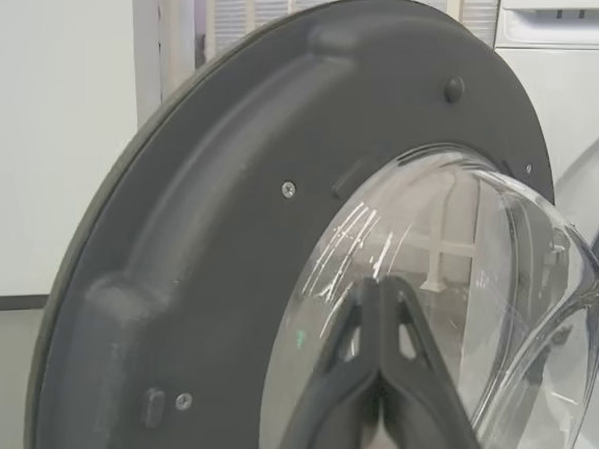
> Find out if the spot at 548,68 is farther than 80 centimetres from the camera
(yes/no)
no
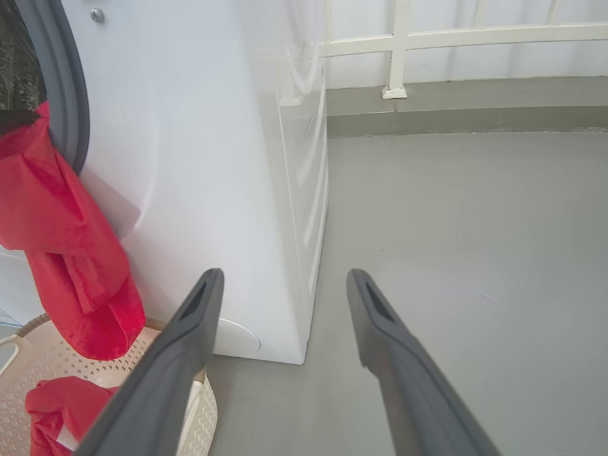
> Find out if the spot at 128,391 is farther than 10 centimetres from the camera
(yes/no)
no
